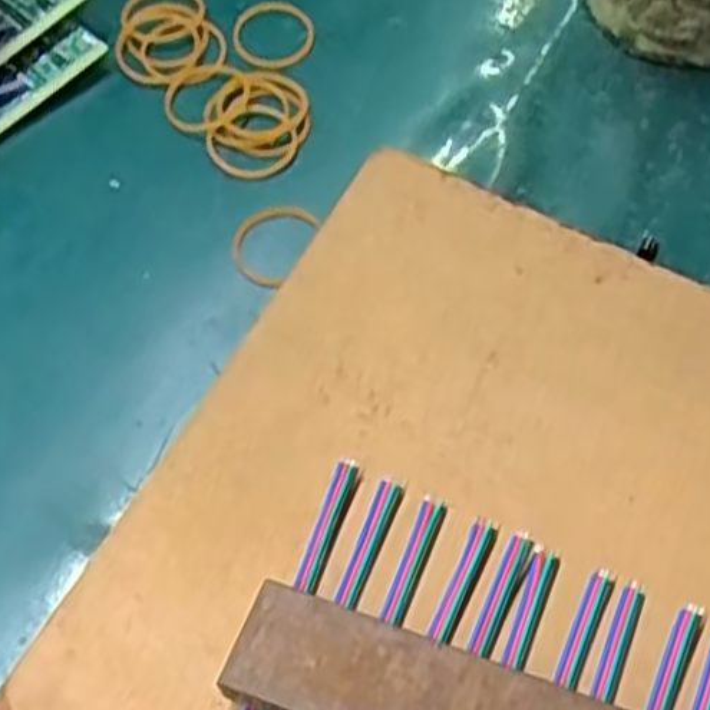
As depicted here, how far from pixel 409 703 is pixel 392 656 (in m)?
0.013

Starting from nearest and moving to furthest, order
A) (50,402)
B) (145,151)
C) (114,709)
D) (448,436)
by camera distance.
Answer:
(114,709) < (448,436) < (50,402) < (145,151)

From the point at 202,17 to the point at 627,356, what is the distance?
0.746 ft

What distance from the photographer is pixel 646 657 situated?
0.284 meters

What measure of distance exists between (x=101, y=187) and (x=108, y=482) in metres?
0.118

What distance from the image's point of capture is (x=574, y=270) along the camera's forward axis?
343mm

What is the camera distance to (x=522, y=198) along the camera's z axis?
386 millimetres

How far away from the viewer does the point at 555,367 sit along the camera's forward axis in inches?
12.78

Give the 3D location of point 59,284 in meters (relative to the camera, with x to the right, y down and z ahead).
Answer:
(-0.101, -0.024, 0.373)

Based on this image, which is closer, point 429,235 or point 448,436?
point 448,436

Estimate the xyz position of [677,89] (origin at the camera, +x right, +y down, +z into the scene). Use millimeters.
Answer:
(128, -105, 408)

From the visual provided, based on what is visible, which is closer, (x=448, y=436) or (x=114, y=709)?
(x=114, y=709)

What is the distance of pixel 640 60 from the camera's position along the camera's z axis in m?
0.416

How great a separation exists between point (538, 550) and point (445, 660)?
4.7 centimetres

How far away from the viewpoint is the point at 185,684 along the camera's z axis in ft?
0.933

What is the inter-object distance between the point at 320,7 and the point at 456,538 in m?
0.242

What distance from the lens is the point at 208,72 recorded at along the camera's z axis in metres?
0.418

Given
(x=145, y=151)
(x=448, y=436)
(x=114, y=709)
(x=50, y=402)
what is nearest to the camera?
(x=114, y=709)

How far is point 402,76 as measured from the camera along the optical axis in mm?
418

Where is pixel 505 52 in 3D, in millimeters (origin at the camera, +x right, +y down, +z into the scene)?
(61, -122, 420)

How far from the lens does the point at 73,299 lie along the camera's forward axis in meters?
0.370

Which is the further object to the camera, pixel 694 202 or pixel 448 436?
pixel 694 202

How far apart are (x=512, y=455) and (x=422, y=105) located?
0.544 feet
